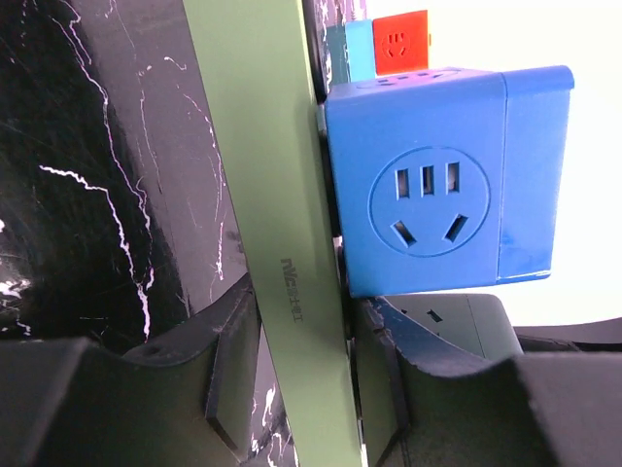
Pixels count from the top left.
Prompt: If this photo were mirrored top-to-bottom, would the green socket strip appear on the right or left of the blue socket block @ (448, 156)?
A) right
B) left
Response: B

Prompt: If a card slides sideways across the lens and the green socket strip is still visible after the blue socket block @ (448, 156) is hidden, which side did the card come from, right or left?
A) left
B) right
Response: B

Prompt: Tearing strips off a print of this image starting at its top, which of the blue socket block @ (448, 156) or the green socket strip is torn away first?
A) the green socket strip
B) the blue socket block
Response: A

